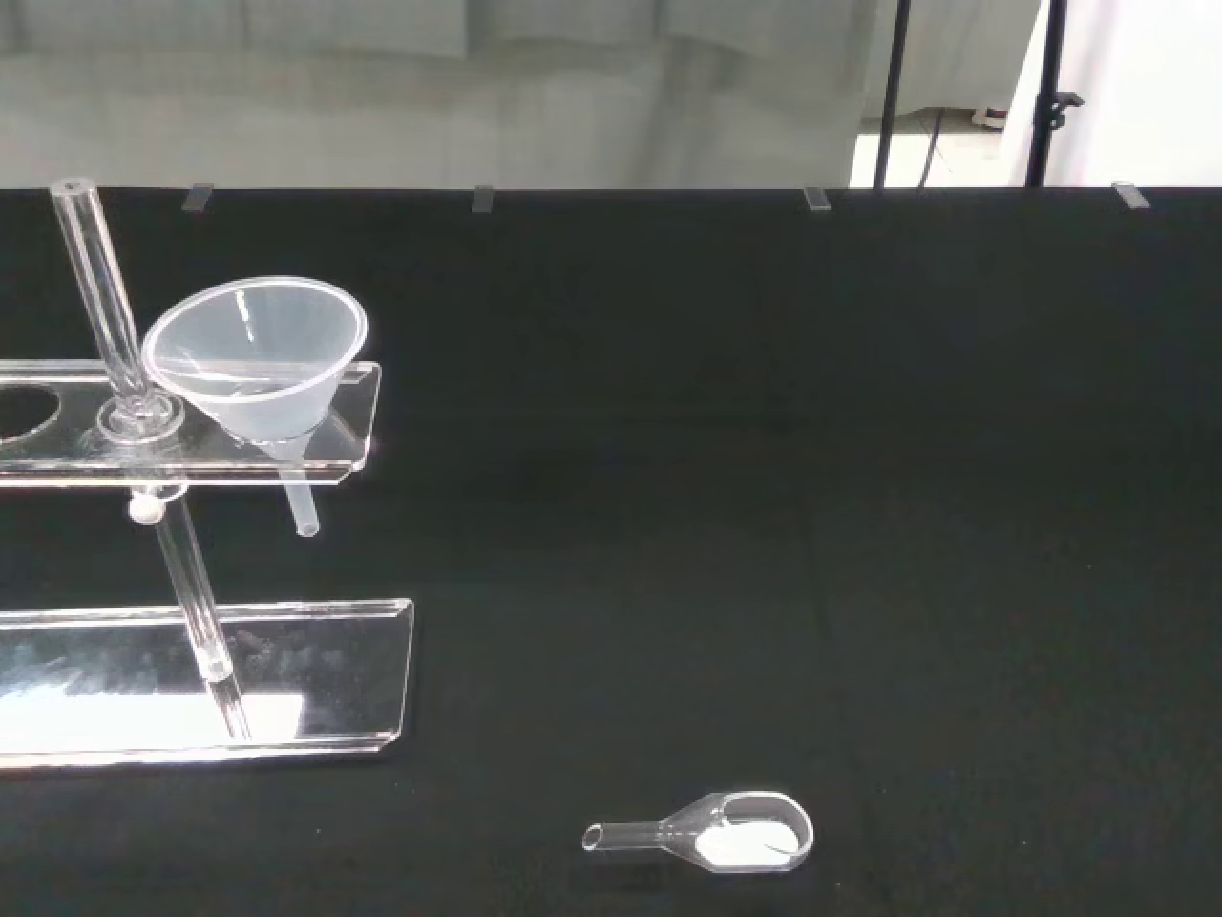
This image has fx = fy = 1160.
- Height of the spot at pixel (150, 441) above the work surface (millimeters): 180
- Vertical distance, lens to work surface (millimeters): 494
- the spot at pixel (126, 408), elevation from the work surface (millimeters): 187
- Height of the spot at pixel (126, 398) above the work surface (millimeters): 190
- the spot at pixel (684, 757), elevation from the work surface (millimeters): 0
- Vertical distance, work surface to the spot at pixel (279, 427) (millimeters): 192
